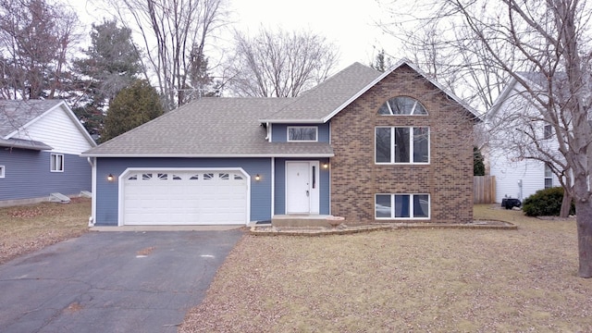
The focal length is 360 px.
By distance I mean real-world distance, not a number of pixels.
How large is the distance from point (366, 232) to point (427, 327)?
6.53 m

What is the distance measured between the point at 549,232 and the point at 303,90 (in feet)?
68.0

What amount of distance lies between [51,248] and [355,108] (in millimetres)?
10467

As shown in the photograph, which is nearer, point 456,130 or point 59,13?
point 59,13

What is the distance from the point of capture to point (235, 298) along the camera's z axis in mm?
5887

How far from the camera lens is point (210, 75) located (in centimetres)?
3005

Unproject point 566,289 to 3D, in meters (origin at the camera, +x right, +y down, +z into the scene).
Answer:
(4.43, 2.02, 5.91)

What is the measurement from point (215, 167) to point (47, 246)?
556 centimetres

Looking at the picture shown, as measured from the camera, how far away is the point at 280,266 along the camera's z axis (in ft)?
24.9

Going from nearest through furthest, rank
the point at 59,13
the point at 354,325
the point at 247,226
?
the point at 354,325, the point at 59,13, the point at 247,226

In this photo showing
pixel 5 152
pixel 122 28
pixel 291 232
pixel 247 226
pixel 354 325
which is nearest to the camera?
pixel 354 325

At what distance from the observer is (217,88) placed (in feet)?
97.1

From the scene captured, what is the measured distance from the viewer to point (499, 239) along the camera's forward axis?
33.5ft

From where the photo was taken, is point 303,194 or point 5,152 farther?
point 5,152

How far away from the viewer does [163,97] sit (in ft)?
91.5

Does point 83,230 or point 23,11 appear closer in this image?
point 23,11

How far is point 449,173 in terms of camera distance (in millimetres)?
13125

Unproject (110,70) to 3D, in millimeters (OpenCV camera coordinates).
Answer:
(-15824, -8168, 30797)

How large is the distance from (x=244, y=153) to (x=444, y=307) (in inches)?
359

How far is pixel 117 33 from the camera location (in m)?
28.8

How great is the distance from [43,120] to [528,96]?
23183 millimetres

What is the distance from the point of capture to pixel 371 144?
13117mm

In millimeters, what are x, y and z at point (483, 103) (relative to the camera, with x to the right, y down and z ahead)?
(4906, -1659, 9453)
